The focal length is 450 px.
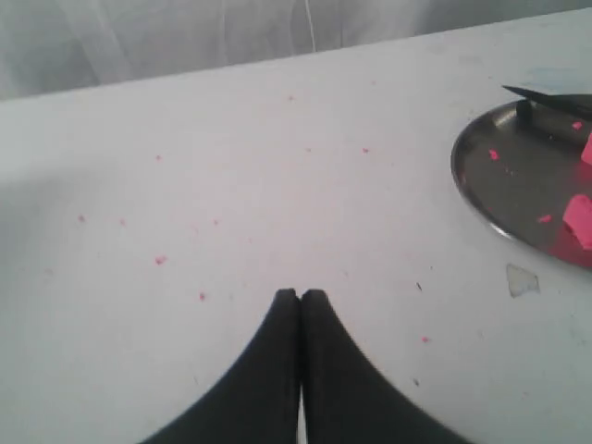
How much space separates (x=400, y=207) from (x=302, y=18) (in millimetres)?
456

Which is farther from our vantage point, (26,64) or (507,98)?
(26,64)

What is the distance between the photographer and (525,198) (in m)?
0.402

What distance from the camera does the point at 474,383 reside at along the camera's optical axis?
0.930 ft

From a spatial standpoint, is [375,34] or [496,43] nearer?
[496,43]

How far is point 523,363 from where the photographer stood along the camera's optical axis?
0.953ft

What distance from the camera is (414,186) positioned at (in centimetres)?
43.5

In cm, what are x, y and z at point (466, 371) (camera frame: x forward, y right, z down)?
(29.0, 10.8, 10.7)

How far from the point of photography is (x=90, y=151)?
0.549 metres

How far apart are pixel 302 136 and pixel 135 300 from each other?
26.1 centimetres

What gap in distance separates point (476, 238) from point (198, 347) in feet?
0.773

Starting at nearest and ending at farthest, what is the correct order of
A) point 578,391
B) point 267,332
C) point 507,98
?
point 267,332 < point 578,391 < point 507,98

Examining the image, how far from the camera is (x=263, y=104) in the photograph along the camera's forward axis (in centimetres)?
59.3

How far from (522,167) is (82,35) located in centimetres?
67.4

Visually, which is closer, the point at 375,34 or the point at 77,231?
the point at 77,231

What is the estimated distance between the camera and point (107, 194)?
0.477 meters

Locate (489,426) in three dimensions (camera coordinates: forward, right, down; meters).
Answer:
(0.263, 0.111, 0.129)

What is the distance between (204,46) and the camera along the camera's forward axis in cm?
76.4

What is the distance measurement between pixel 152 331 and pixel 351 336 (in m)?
0.146

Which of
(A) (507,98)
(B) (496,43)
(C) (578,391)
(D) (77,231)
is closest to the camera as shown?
(C) (578,391)

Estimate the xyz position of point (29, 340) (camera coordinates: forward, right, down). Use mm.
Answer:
(342, -197, 103)

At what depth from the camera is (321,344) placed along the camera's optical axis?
88 millimetres

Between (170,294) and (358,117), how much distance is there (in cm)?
30.6
